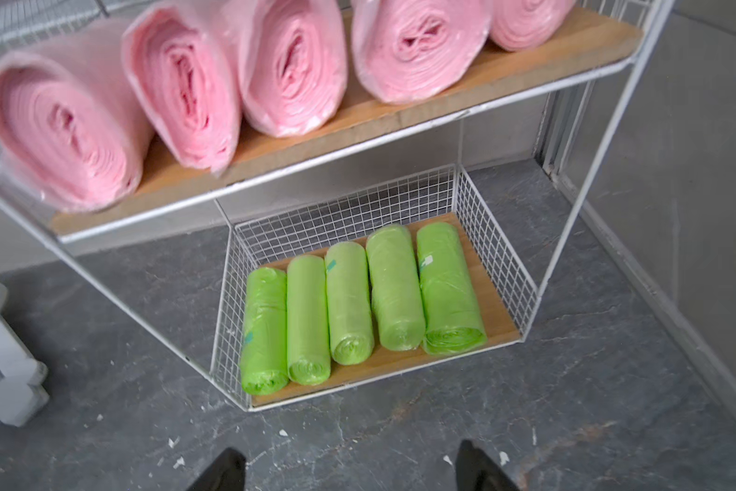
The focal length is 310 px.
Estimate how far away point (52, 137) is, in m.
0.136
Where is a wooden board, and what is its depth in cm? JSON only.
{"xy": [388, 361], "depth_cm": 33.3}
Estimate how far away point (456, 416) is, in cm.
30.0
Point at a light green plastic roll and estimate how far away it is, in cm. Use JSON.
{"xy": [397, 305], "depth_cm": 30.9}
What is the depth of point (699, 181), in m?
0.321
